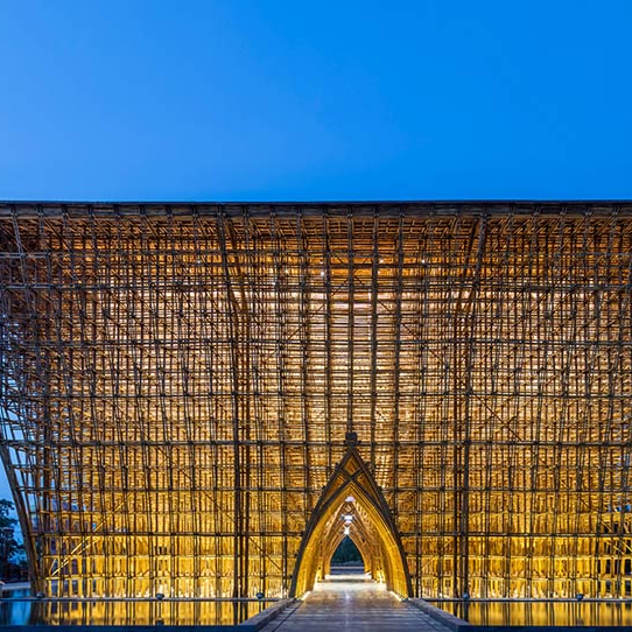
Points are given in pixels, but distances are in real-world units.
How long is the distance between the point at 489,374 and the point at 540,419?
2090 millimetres

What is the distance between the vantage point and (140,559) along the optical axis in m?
32.1

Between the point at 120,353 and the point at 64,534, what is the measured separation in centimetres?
599

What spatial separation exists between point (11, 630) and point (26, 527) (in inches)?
555

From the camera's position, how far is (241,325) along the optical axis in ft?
102

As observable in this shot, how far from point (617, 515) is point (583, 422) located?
3370 millimetres

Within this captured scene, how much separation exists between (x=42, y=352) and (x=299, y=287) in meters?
8.27

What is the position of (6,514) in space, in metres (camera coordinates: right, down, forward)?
(-22.57, 14.52, 74.30)

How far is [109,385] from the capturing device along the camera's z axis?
106ft

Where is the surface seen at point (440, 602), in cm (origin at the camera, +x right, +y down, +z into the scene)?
(352, 812, 2848)

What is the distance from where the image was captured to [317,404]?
32.9 metres

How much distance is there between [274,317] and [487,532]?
9.41 m

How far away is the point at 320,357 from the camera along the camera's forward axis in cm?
3405

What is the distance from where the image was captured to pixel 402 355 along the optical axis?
1275 inches

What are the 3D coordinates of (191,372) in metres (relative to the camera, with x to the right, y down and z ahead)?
(-3.93, 1.80, 32.19)

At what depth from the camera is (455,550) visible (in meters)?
31.5

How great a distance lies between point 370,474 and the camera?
100ft

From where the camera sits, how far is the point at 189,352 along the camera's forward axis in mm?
32204
